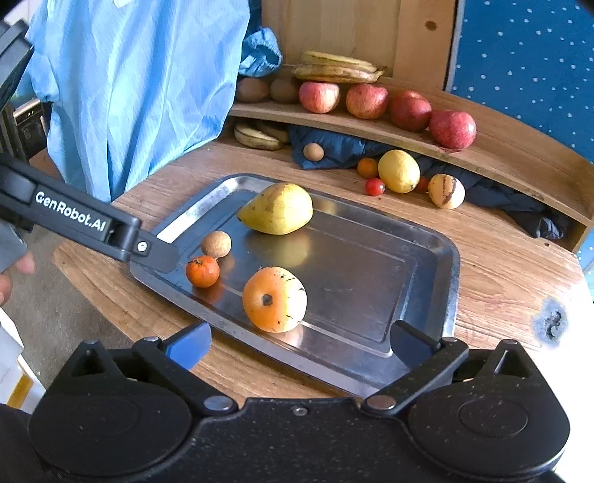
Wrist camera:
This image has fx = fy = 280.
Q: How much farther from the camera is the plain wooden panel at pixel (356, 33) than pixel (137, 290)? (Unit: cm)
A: roughly 12.6 centimeters
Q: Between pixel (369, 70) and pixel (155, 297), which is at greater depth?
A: pixel (369, 70)
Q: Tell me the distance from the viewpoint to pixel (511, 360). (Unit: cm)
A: roughly 7.0 centimeters
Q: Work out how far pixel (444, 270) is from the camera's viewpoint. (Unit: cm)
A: roughly 25.5 centimeters
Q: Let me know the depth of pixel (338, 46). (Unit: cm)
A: roughly 39.1 centimeters
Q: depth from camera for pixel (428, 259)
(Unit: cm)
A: roughly 27.4 centimeters
